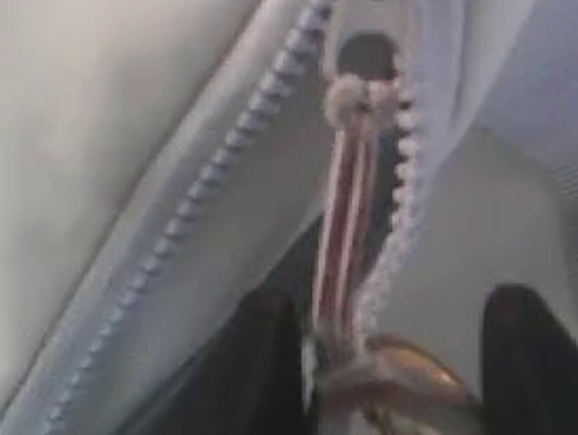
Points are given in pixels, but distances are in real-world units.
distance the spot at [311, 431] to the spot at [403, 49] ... 46 millimeters.
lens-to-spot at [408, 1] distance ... 101 millimeters.
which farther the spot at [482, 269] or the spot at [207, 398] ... The spot at [482, 269].
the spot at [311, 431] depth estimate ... 121 millimeters.
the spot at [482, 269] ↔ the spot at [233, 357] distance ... 76 millimeters.
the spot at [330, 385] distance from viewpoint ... 115 millimeters.
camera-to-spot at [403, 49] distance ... 101 millimeters.
